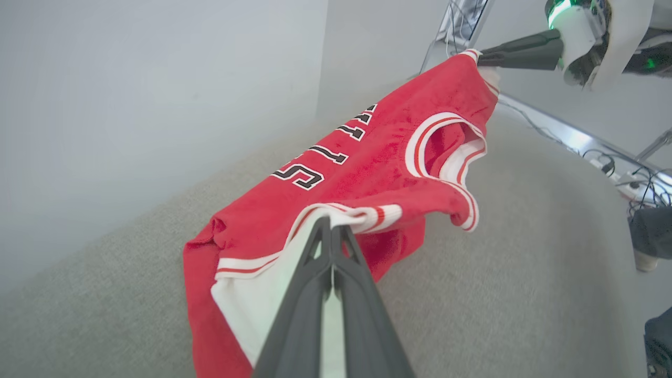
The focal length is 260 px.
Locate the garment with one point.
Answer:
(388, 158)

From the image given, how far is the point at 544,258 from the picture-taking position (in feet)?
0.940

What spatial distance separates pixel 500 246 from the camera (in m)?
0.285

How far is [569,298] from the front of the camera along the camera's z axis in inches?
10.14

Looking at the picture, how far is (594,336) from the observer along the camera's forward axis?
0.773ft

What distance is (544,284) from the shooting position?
263mm

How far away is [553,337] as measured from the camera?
0.742 feet

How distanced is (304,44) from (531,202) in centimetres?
45.3

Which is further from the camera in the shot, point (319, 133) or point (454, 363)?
point (319, 133)

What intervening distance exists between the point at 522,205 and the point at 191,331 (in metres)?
0.398

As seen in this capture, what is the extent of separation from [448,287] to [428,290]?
0.81 inches

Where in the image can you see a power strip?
[635, 188]

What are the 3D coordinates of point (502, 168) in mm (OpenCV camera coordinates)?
(260, -20, 395)

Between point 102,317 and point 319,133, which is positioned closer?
point 102,317

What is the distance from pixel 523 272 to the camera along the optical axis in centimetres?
26.7

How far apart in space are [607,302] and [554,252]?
7.0 centimetres

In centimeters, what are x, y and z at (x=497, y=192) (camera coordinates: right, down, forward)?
(22.3, 1.5, 34.9)

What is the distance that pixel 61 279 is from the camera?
0.206 m

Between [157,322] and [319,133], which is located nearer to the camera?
[157,322]
